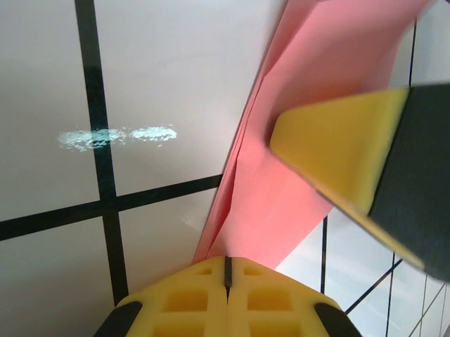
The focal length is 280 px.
In the gripper's frame, the faint white scuff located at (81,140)'s up/down displacement from the approach line is 5.0 cm up.
The paper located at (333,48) is positioned to the gripper's right.
Laterally, the faint white scuff lies away from the gripper tips by 3.4 cm to the left.
The faint white scuff is at a depth of 6.3 cm.
Relative to where the jaws point in the wrist view, the paper is 6.6 cm up.
The camera's distance to the paper comes out to 12.1 cm.
